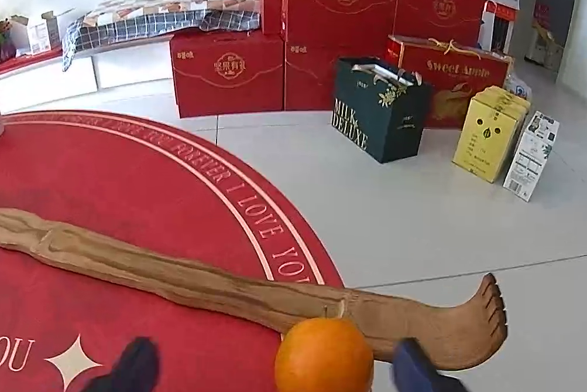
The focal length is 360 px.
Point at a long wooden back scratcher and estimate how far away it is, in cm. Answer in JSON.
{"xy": [461, 337], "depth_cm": 13.5}
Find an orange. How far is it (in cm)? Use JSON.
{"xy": [324, 363], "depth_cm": 10.8}
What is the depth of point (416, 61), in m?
1.04
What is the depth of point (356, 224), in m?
0.87
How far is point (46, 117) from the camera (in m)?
0.34
